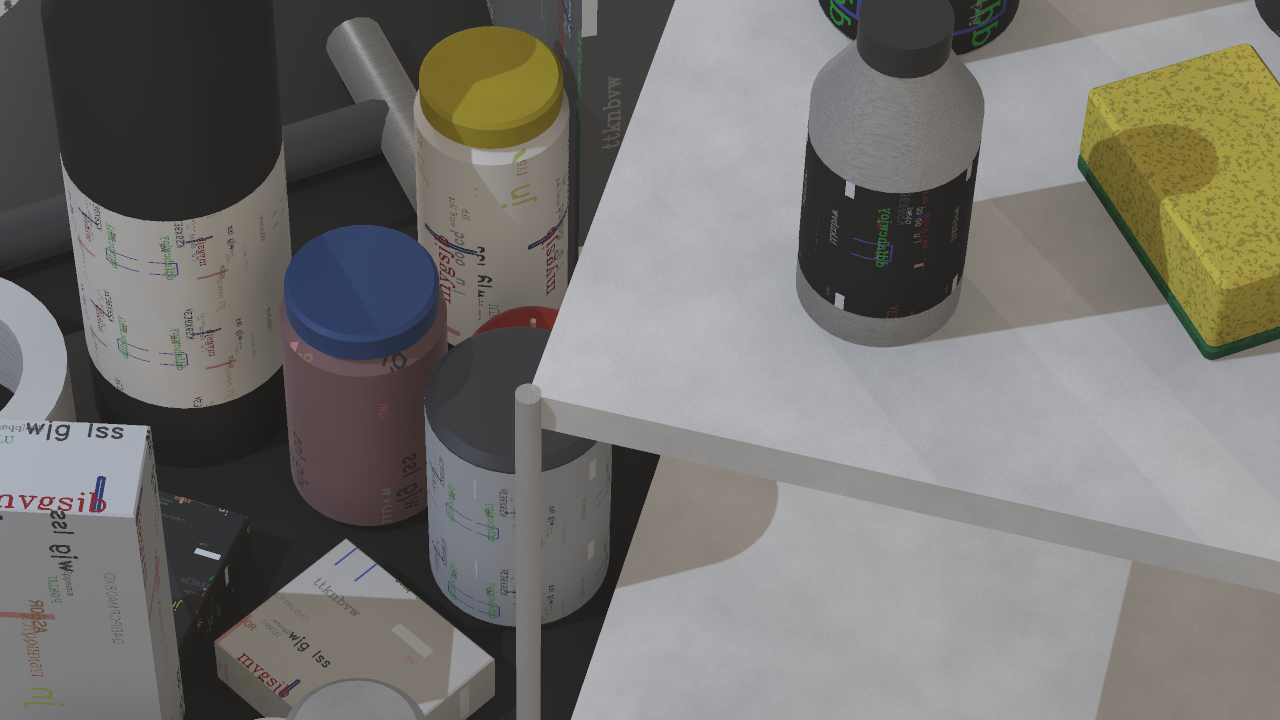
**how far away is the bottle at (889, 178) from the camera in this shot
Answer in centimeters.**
Looks like 121 centimeters.

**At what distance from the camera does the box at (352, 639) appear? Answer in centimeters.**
It's about 152 centimeters away.

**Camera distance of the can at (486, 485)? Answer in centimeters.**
Estimated at 148 centimeters.

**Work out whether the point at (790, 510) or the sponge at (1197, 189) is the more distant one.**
My answer is the point at (790, 510).

